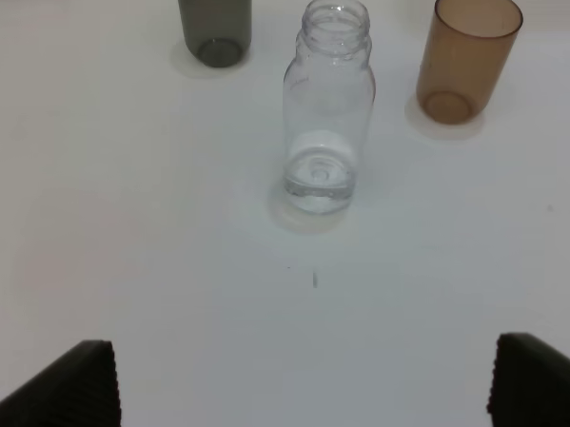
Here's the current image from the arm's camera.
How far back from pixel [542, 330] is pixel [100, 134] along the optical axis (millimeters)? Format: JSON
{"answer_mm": 96}
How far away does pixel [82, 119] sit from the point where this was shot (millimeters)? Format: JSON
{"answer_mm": 490}
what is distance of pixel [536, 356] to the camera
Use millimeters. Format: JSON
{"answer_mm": 102}
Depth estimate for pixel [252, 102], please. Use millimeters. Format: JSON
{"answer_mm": 515}
